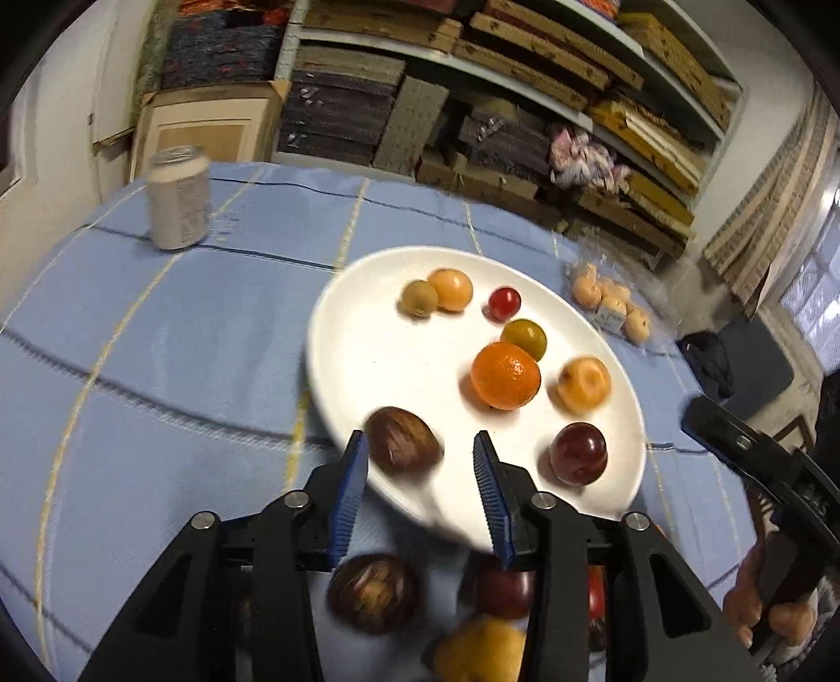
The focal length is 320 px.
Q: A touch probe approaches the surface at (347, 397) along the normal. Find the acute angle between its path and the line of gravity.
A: Approx. 45 deg.
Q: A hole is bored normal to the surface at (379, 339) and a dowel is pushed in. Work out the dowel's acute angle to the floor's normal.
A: Approx. 15 deg.
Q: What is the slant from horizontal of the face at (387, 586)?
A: Approx. 1 deg.
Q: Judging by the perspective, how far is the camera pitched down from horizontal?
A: Approx. 44 deg.
